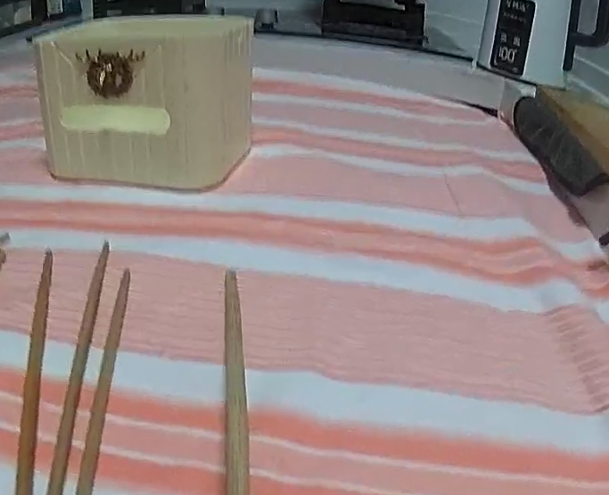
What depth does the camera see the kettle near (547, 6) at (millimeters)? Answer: Somewhere near 668 mm.
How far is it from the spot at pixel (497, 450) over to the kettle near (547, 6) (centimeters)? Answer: Roughly 67.7 cm in a straight line.
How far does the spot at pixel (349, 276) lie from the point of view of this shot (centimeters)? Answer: About 33.1 cm from the camera.
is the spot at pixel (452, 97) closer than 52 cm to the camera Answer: No
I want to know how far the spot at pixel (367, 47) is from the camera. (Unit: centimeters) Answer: Maybe 78.3 cm.
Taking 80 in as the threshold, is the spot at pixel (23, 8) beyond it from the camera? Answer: No
